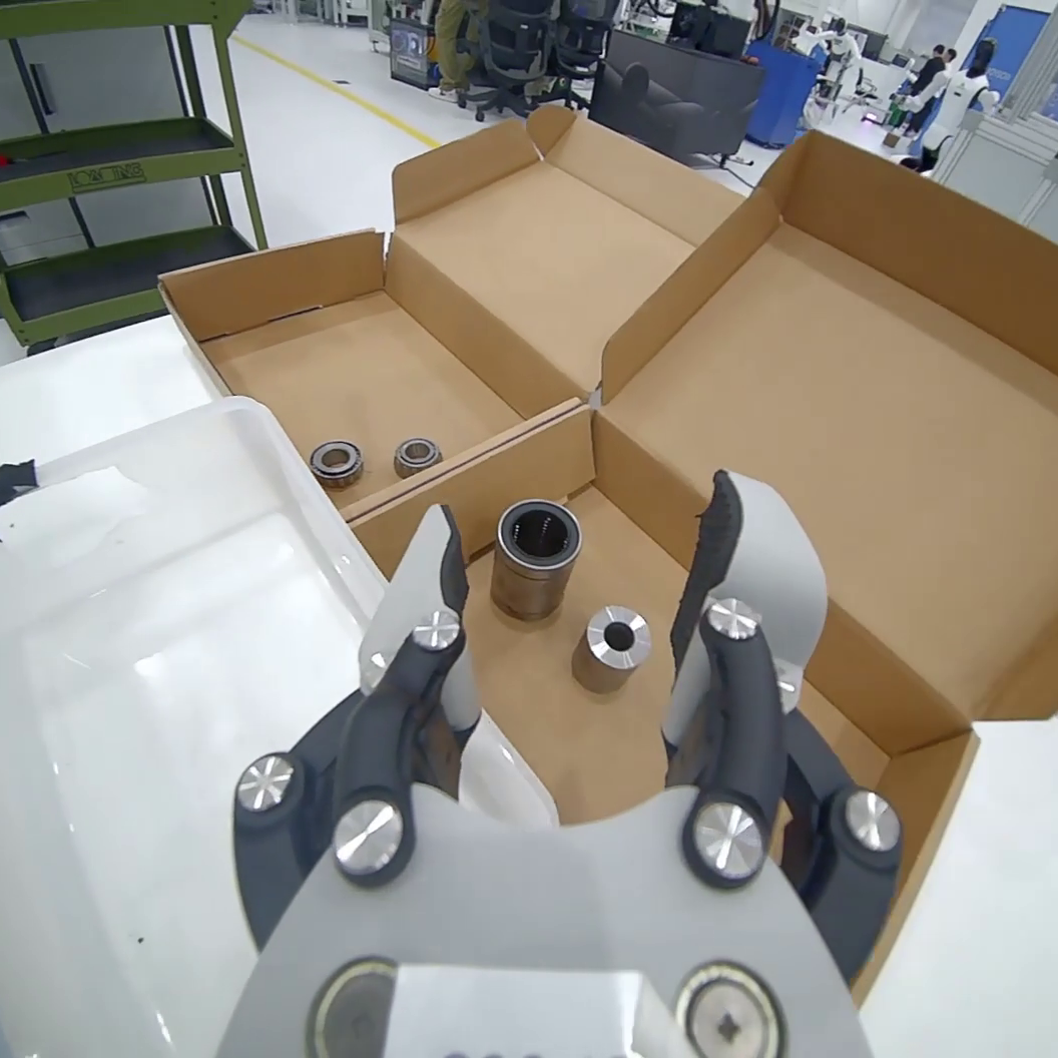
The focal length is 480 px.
A grasp on the dark steel hollow cylinder requires a jaw opening of about 46 millimeters.
Lengthwise, the dark steel hollow cylinder comes in at around 81 millimeters.
Seen from the camera, the dark steel hollow cylinder lies at a depth of 268 millimeters.
